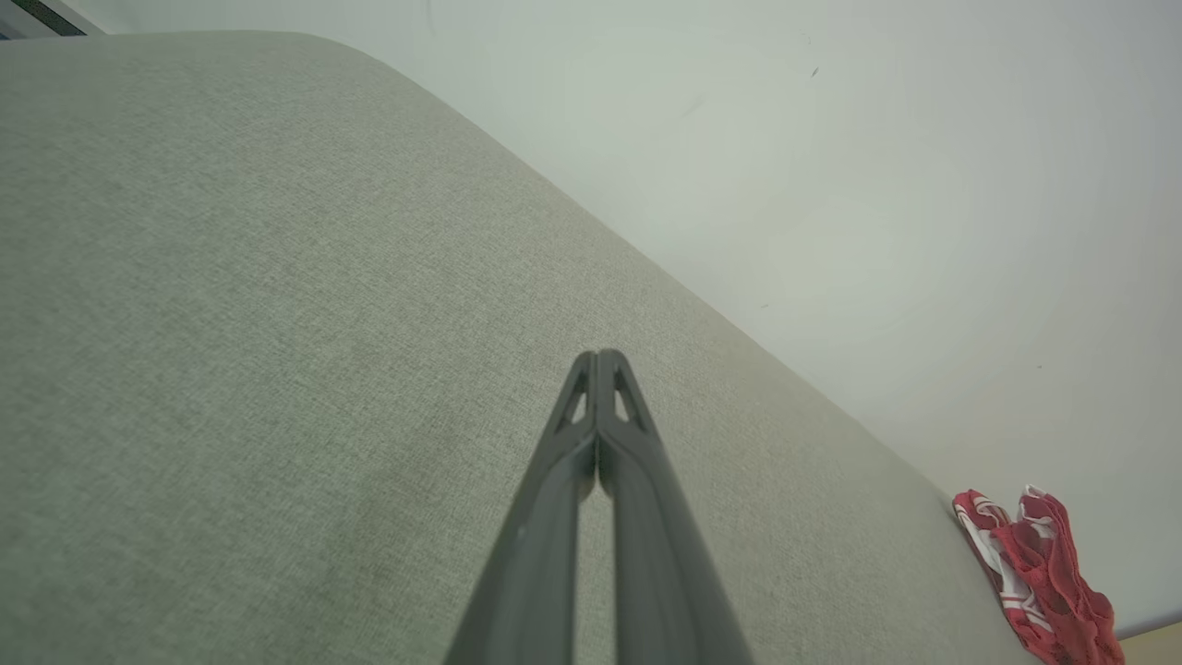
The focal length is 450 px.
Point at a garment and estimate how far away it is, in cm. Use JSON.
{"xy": [1040, 577], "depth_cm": 44.8}
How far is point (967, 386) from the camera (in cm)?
70.3
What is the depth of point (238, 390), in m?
0.158
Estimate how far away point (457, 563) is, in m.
0.170
